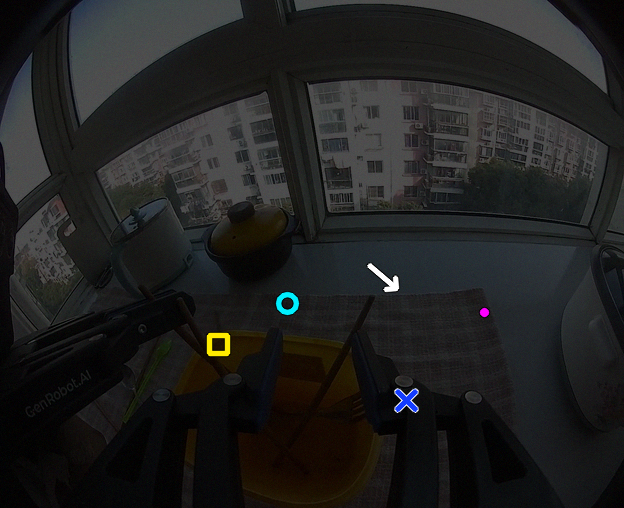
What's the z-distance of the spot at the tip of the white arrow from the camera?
14.6 in or so.
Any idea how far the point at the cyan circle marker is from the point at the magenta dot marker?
Around 12.2 in, point to point.
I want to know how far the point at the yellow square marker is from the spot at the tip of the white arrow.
I'd say 11.3 in.
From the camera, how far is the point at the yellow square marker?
Somewhere near 7.0 in.
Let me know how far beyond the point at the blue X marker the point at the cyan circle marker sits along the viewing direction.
The point at the cyan circle marker is farther by 12.1 in.
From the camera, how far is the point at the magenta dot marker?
Its depth is about 11.4 in.
